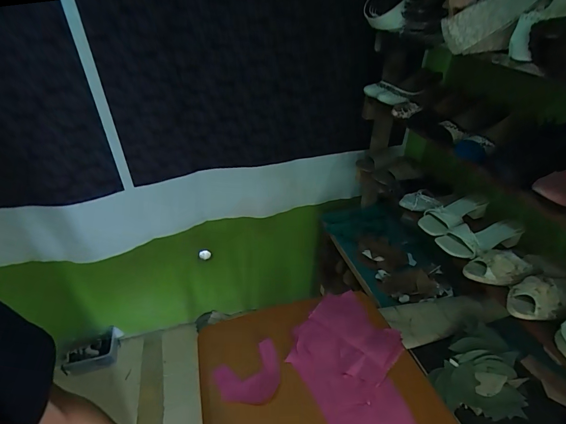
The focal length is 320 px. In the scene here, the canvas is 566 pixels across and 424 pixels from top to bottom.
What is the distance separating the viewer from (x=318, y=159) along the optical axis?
118.6 cm

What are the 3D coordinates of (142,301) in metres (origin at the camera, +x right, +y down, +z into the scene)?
(-0.636, 0.403, 1.471)

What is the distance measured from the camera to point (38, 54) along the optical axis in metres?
0.869

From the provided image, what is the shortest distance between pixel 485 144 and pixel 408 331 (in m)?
0.505

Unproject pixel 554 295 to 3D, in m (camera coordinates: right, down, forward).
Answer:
(0.551, 0.170, 0.654)

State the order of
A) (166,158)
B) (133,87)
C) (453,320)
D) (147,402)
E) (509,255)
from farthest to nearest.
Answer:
(147,402) > (166,158) > (133,87) > (453,320) > (509,255)

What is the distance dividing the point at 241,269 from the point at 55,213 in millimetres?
732

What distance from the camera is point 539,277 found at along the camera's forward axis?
697 millimetres

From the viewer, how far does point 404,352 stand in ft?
2.494

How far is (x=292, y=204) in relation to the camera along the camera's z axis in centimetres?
129.6

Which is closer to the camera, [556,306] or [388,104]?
[556,306]

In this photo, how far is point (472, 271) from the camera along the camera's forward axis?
0.734 meters

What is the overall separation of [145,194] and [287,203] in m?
0.522

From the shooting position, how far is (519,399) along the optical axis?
0.744 meters

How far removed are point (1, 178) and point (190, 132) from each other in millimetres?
594

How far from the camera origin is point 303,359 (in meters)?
0.727

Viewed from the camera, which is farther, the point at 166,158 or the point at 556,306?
the point at 166,158

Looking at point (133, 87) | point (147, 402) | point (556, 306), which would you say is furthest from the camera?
point (147, 402)

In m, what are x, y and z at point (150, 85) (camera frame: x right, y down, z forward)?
(-0.395, -0.375, 0.967)

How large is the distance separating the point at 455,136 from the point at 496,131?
83 mm

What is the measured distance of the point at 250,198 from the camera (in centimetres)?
125.2

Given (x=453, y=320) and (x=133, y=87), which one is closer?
(x=453, y=320)

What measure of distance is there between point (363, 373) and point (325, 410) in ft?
0.390
